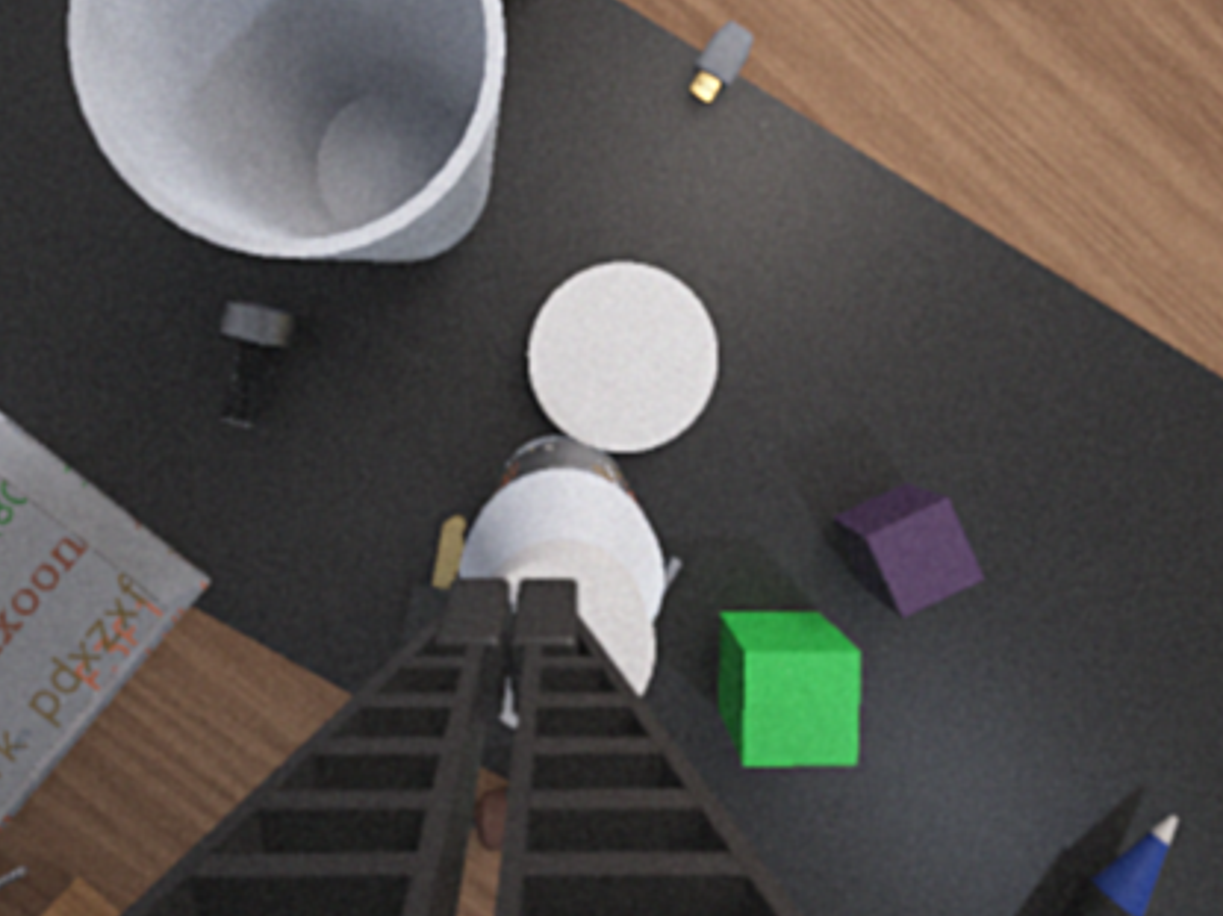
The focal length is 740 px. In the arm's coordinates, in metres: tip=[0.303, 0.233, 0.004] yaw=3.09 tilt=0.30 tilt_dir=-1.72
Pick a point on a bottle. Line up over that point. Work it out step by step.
Bottle: pixel (573, 519)
Spot straight below the gripper: (519, 593)
Offset right in the picture ≈ 0.010 m
Offset up in the picture ≈ 0.007 m
Picture right, in the arm's axes = (cos(yaw), sin(yaw)) = (cos(3.09), sin(3.09)) = (-0.999, 0.052)
Picture up, in the arm's axes = (-sin(yaw), cos(yaw)) = (-0.052, -0.999)
Move = offset right * picture right + offset up * picture up = 0.010 * (-0.999, 0.052) + 0.007 * (-0.052, -0.999) = (-0.010, -0.006) m
Target = tip + move = (0.303, 0.233) + (-0.010, -0.006) = (0.293, 0.227) m
Distance to move = sqrt((-0.010)^2 + (-0.006)^2) = 0.012 m
Lined up before the move (within 0.02 m)? 0.012 < 0.02, so yes
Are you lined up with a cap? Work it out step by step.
Cap: pixel (623, 357)
Spot straight below the gripper: (519, 593)
Offset right in the picture ≈ 0.026 m
Offset up in the picture ≈ 0.038 m
Picture right, in the arm's axes = (cos(yaw), sin(yaw)) = (cos(3.09), sin(3.09)) = (-0.999, 0.052)
Picture up, in the arm's axes = (-sin(yaw), cos(yaw)) = (-0.052, -0.999)
Move = offset right * picture right + offset up * picture up = 0.026 * (-0.999, 0.052) + 0.038 * (-0.052, -0.999) = (-0.028, -0.037) m
Target = tip + move = (0.303, 0.233) + (-0.028, -0.037) = (0.275, 0.196) m
Distance to move = sqrt((-0.028)^2 + (-0.037)^2) = 0.046 m
Lined up (within 0.02 m)? 0.046 >= 0.02, so no
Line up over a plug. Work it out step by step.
Plug: pixel (720, 60)
Spot straight below the gripper: (519, 593)
Offset right in the picture ≈ 0.057 m
Offset up in the picture ≈ 0.132 m
Picture right, in the arm's axes = (cos(yaw), sin(yaw)) = (cos(3.09), sin(3.09)) = (-0.999, 0.052)
Picture up, in the arm's axes = (-sin(yaw), cos(yaw)) = (-0.052, -0.999)
Move = offset right * picture right + offset up * picture up = 0.057 * (-0.999, 0.052) + 0.132 * (-0.052, -0.999) = (-0.064, -0.129) m
Target = tip + move = (0.303, 0.233) + (-0.064, -0.129) = (0.239, 0.104) m
Distance to move = sqrt((-0.064)^2 + (-0.129)^2) = 0.144 m
Lined up before the move (within 0.02 m)? 0.144 >= 0.02, so no
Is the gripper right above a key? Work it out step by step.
Key: pixel (431, 593)
Spot straight below the gripper: (519, 593)
Offset right in the picture ≈ -0.035 m
Offset up in the picture ≈ -0.039 m
Picture right, in the arm's axes = (cos(yaw), sin(yaw)) = (cos(3.09), sin(3.09)) = (-0.999, 0.052)
Picture up, in the arm's axes = (-sin(yaw), cos(yaw)) = (-0.052, -0.999)
Move = offset right * picture right + offset up * picture up = -0.035 * (-0.999, 0.052) + (-0.039) * (-0.052, -0.999) = (0.037, 0.037) m
Target = tip + move = (0.303, 0.233) + (0.037, 0.037) = (0.340, 0.270) m
Distance to move = sqrt(0.037^2 + 0.037^2) = 0.052 m
Lined up (within 0.02 m)? 0.052 >= 0.02, so no
